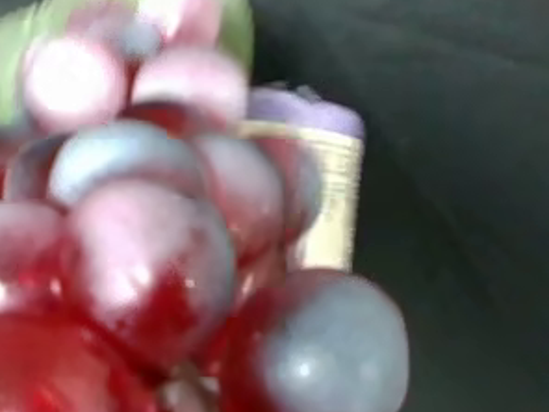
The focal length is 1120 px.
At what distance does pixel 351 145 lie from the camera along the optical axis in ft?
1.218

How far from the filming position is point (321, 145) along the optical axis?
1.189ft

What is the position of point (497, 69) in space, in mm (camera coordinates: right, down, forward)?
(85, -52, 451)

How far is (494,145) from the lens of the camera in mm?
450

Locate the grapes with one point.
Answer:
[151, 325]

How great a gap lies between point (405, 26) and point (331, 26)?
0.097 feet

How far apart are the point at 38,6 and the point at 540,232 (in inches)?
8.34

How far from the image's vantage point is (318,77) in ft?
1.403

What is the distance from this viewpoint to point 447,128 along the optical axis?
44.4 centimetres

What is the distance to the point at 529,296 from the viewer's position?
1.488 feet

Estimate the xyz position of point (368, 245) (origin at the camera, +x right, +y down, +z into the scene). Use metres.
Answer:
(0.035, 0.015, 0.433)

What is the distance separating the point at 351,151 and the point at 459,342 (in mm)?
111

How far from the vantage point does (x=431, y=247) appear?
44.1 centimetres

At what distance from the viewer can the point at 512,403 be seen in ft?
1.478
